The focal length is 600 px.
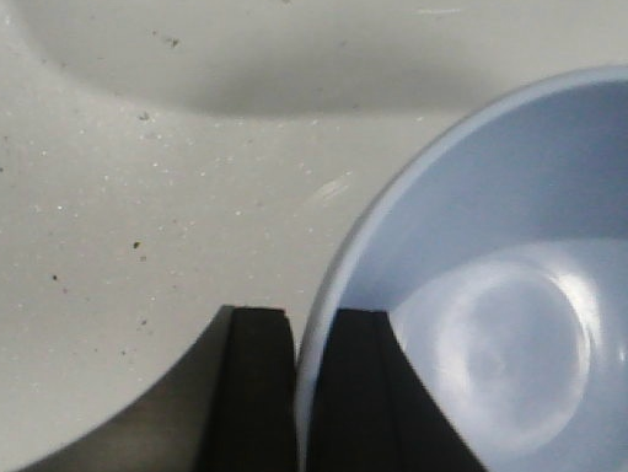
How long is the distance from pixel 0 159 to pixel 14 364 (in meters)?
0.06

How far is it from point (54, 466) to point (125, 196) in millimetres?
113

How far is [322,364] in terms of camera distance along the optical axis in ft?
0.33

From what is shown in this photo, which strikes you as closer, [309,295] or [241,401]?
[241,401]

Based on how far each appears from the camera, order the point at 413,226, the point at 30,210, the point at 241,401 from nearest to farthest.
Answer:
the point at 241,401 < the point at 413,226 < the point at 30,210

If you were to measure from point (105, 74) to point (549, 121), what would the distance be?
119 mm

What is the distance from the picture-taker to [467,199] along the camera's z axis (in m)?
0.14

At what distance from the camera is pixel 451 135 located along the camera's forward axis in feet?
0.42

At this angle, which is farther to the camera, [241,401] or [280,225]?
[280,225]

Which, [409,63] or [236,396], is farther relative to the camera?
[409,63]

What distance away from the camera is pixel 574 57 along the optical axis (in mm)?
189

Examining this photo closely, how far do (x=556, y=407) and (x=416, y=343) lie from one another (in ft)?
0.14

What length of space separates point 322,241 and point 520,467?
3.22 inches

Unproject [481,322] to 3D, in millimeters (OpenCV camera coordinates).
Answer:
(46, 24, 168)

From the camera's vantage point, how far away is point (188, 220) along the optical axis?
174 mm

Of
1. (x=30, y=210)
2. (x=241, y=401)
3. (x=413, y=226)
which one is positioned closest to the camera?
(x=241, y=401)

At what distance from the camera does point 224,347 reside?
0.10 m

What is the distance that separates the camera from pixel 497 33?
185 mm

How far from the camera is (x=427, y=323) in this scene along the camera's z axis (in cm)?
16.4

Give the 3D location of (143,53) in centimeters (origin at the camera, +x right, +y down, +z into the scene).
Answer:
(-4.9, -5.2, 17.2)

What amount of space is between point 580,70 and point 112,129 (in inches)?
5.48

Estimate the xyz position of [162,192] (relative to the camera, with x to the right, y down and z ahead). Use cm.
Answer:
(-4.4, -1.3, 17.3)

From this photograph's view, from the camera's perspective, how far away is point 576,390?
17.0cm
